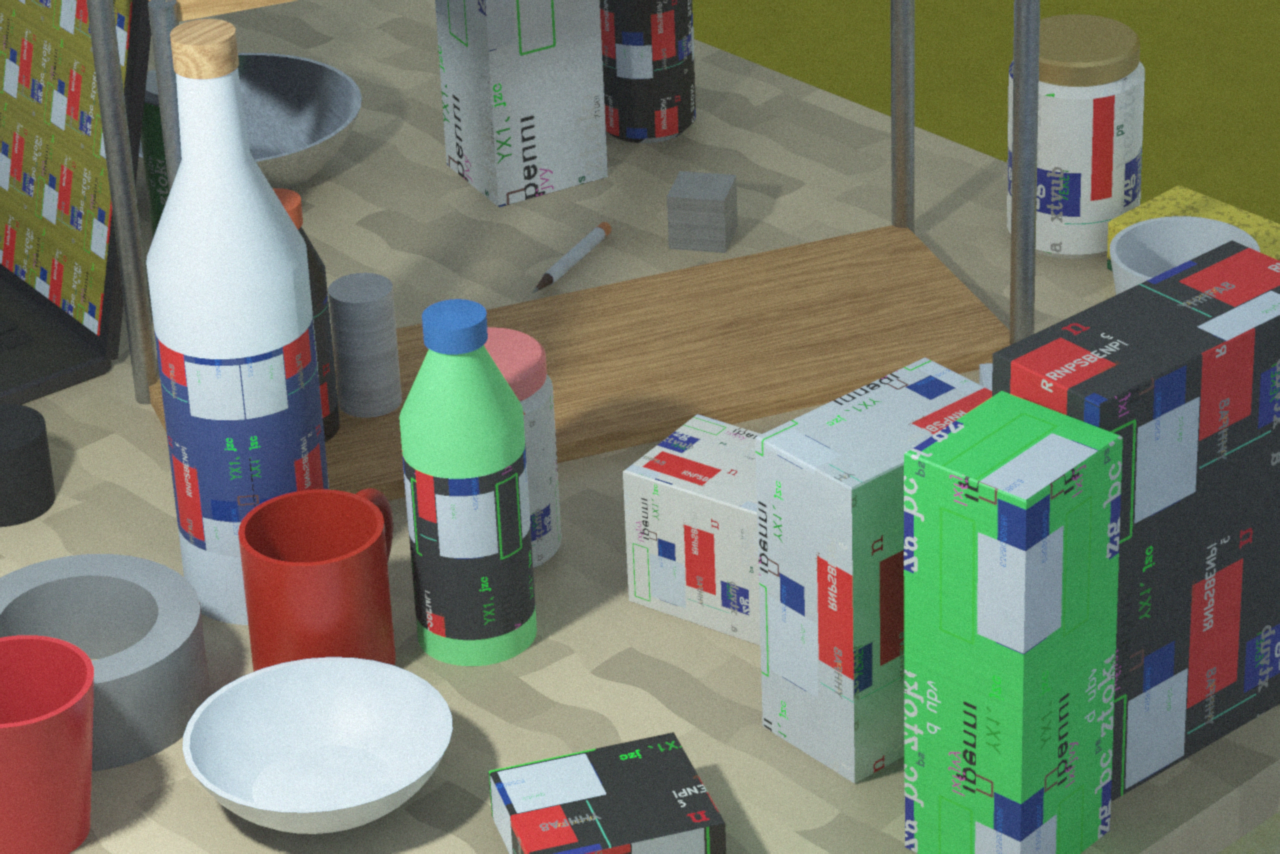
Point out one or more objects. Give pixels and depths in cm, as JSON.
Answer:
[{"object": "pen", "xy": [574, 255], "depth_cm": 211.4}]

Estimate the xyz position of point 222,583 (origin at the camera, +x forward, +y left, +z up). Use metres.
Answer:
(1.791, 0.205, -0.077)

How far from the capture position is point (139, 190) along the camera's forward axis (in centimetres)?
222.5

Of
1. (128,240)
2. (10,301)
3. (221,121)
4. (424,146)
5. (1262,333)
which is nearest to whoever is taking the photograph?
(1262,333)

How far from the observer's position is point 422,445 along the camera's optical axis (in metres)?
1.706

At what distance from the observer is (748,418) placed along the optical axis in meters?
1.954

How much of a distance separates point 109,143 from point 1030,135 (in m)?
0.484

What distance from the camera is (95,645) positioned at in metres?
1.775

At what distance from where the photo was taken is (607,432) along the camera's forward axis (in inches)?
75.91

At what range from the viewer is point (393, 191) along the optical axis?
2.211 m

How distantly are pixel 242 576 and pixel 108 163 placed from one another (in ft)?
0.877

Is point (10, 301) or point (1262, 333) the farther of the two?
point (10, 301)

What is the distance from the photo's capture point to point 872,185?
86.34 inches

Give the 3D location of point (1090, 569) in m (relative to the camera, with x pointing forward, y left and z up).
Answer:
(1.540, -0.190, -0.060)

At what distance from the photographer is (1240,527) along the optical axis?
5.353 ft

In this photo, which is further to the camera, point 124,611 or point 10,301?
point 10,301

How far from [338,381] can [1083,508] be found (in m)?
0.556

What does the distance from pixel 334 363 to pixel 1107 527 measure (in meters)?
0.596
